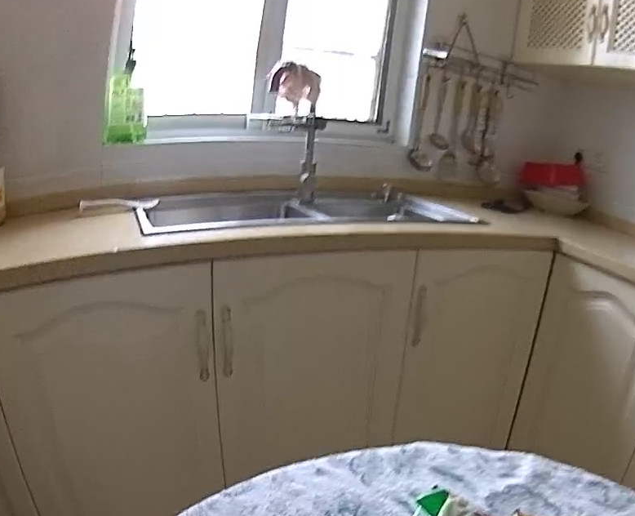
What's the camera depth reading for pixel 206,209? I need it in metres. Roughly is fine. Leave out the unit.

1.31

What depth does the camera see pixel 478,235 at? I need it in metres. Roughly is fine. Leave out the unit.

1.19

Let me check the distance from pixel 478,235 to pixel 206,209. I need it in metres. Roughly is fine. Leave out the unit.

0.66

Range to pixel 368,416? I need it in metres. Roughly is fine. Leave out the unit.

1.23

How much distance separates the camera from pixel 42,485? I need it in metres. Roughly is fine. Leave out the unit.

0.93

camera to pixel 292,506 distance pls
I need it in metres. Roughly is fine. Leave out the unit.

0.40

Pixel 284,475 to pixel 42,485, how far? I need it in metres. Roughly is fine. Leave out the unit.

0.79

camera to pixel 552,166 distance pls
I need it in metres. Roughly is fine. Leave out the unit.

1.75

